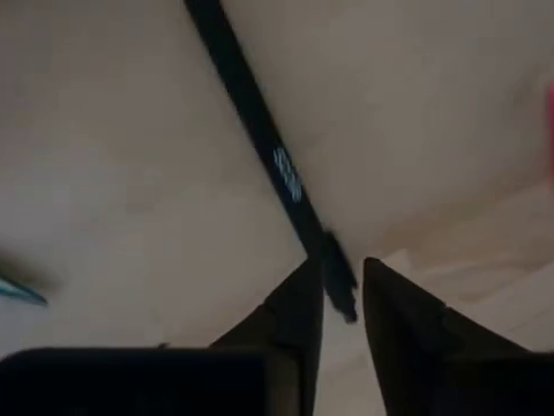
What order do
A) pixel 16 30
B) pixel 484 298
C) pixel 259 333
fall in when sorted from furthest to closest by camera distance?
pixel 484 298 → pixel 16 30 → pixel 259 333

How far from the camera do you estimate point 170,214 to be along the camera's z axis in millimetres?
143

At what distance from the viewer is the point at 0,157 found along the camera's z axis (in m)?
0.129

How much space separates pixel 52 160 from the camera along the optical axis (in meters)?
0.131

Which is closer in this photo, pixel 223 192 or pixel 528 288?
pixel 223 192

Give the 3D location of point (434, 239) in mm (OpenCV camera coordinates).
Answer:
(70, 14, 160)

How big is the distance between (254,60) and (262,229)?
6.2cm

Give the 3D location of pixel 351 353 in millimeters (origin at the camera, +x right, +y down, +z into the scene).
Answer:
(37, 71, 180)

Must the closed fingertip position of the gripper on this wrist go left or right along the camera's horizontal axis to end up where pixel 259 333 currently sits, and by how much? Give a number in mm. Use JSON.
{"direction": "left", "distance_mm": 24}

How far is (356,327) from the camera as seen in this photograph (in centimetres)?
17.4

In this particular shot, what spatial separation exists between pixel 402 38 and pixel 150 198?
106 mm

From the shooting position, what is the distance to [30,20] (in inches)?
4.54

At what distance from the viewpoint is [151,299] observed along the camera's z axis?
0.513ft

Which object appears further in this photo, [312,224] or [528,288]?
[528,288]

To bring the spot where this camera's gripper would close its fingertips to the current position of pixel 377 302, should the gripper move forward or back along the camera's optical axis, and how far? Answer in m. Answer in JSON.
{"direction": "back", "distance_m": 0.024}

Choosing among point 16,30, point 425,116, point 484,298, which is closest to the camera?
point 16,30

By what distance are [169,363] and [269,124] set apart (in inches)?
4.20

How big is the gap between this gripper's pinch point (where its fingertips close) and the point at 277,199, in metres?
0.048

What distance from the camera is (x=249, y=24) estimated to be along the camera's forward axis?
12.1cm

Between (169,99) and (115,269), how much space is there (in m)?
0.068

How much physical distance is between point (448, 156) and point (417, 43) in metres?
0.046

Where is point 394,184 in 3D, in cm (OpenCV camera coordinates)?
(4.8, -1.0, 14.8)

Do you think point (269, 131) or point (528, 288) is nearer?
point (269, 131)

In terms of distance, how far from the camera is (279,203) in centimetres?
14.6

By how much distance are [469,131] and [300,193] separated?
0.235 feet

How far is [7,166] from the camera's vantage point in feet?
0.429

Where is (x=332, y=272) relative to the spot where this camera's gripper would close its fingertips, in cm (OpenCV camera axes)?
(0.3, 0.7, 5.1)
